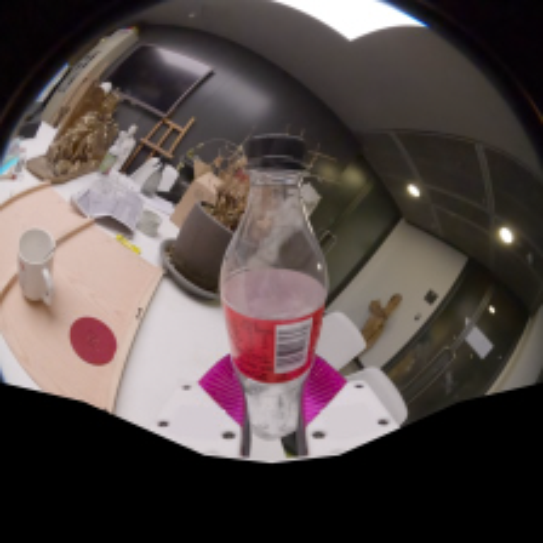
Q1. Can you tell how far the spot at pixel <345, 296> is from the camera? In m, please. A rough figure will do.
A1. 4.0 m

Q2. From where this photo was taken, how far away is the table at pixel <146, 364>? In m, please. A rough figure will do.
A2. 0.3 m

Q3. what is distance between the table at pixel <146, 364> and the spot at pixel <170, 272>
In m, please. A rough figure will do.
A3. 0.3 m

Q4. Compare the spot at pixel <352, 287> with the spot at pixel <338, 367>: which one is closer to the camera?
A4. the spot at pixel <338, 367>

